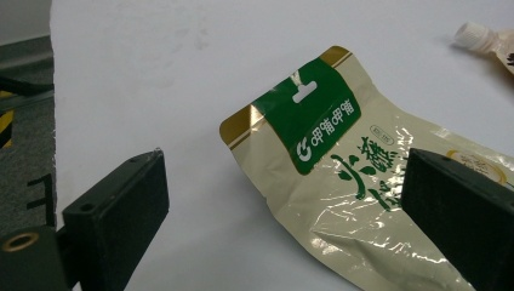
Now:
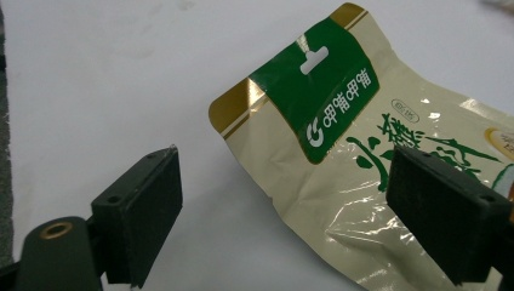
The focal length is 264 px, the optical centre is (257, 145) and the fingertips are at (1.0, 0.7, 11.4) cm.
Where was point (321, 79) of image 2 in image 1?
[311, 107]
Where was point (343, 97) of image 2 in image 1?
[329, 122]
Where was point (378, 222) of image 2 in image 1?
[355, 223]
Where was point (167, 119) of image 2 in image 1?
[185, 136]
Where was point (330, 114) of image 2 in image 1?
[317, 135]
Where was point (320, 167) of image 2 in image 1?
[307, 177]
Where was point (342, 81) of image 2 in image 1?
[328, 109]
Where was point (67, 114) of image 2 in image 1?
[102, 131]
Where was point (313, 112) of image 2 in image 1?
[302, 133]
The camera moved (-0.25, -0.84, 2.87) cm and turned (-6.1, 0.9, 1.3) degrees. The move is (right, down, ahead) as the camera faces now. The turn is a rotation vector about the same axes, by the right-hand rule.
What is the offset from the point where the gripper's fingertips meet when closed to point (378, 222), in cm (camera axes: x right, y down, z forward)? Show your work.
In image 1: (355, 223)
Lens distortion: small
Corrected for the turn = (355, 223) rotated by (6.1, -0.9, -1.3) degrees = (349, 191)
Shift in y = 191 - 222 = -31 px
Pixels from centre = 191 - 145 = 46 px
Depth = (focal length * move down - pixels from centre * move ahead) / shift = (264 * (-0.84) - 46 * 2.87) / (-31) = (-221.76 - 132.02) / (-31) = -353.78 / (-31) = 11.4 cm
Right of the camera = (x - centre x) * depth / focal length = (378 - 257) * 11.4 / 264 = 5.2 cm
Down from the camera = (y - centre y) * depth / focal length = (222 - 145) * 11.4 / 264 = 3.3 cm
From the fingertips = (right, down, depth) - fingertips = (5.2, 3.3, 11.4) - (1.0, 0.7, 11.4) = (4.2, 2.6, 0.0) cm
Between the fingers? no
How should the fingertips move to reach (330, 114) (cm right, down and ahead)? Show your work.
In image 1: (317, 135)
Lens distortion: small
Corrected for the turn = (317, 135) rotated by (6.1, -0.9, -1.3) degrees = (313, 105)
Shift in x = 313 - 330 = -17 px
Pixels from centre = 313 - 257 = 56 px
Depth = (focal length * move right - pixels from centre * move ahead) / shift = (264 * (-0.25) - 56 * 2.87) / (-17) = (-66 - 160.72) / (-17) = -226.72 / (-17) = 13.3 cm
Right of the camera = (x - centre x) * depth / focal length = (330 - 257) * 13.3 / 264 = 3.7 cm
Down from the camera = (y - centre y) * depth / focal length = (114 - 145) * 13.3 / 264 = -1.6 cm
From the fingertips = (right, down, depth) - fingertips = (3.7, -1.6, 13.3) - (1.0, 0.7, 11.4) = (2.7, -2.3, 1.9) cm
Between the fingers? no
